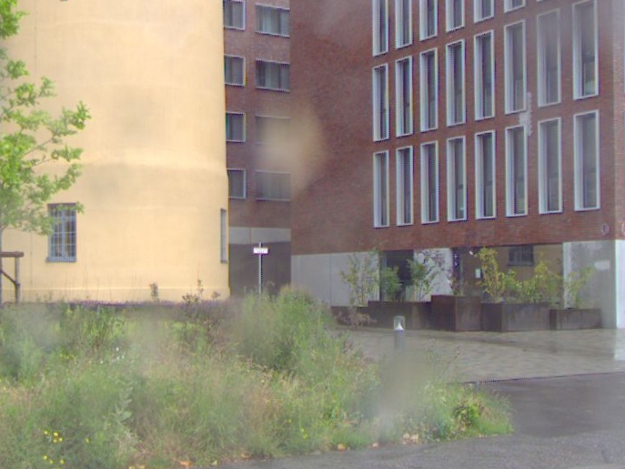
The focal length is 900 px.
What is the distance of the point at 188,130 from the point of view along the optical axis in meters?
30.8

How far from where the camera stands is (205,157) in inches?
1246

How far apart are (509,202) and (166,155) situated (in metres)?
11.9

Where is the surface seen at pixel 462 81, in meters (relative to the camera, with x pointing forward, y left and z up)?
(33.96, -5.27, 5.32)

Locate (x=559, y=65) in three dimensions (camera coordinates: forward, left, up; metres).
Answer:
(30.65, -7.72, 5.21)

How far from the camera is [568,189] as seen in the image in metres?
30.2

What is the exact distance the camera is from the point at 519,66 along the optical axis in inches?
1255

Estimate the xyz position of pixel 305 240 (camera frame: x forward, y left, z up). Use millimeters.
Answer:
(41139, 453, -271)

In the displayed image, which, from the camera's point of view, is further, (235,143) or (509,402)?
(235,143)

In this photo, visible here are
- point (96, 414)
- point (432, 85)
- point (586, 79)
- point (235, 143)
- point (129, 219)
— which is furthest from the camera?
point (235, 143)

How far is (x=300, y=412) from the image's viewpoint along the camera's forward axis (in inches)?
353

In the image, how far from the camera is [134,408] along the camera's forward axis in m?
8.41

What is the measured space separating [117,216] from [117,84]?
4251mm

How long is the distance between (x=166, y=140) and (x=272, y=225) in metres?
21.3

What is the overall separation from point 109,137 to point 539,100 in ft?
46.7

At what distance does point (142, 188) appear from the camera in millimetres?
29477

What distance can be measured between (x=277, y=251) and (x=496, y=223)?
13.7 m

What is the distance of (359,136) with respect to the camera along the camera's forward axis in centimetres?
3823

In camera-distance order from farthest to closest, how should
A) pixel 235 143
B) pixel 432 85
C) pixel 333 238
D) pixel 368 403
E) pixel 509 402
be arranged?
pixel 235 143, pixel 333 238, pixel 432 85, pixel 509 402, pixel 368 403

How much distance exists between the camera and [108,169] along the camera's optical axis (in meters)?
29.0

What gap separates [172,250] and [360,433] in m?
21.5

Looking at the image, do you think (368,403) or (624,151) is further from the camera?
(624,151)

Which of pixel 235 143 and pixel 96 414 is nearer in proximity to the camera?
pixel 96 414
